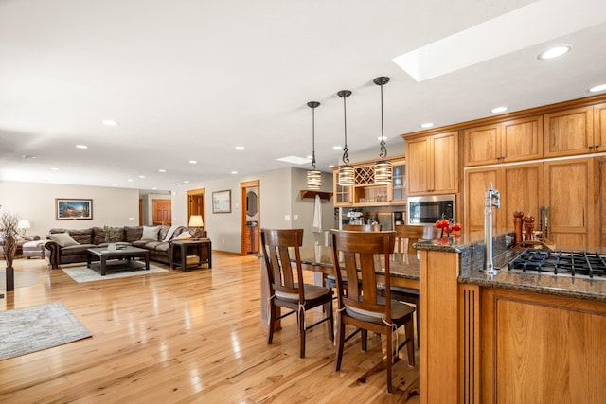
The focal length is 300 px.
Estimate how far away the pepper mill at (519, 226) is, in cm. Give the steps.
Edge pixels: (518, 209), (518, 244)
Actual size ≈ 28.5 cm
Apparent size = 244 - 209 = 35 px
Distance = focal length × actual size / apparent size = 300 × 28.5 / 35 = 244.3 cm
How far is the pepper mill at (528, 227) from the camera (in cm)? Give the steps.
Edge pixels: (529, 213), (528, 240)
Actual size ≈ 22.9 cm
Apparent size = √((529 - 528)² + (240 - 213)²) = 27 px
Distance = focal length × actual size / apparent size = 300 × 22.9 / 27 = 254.4 cm
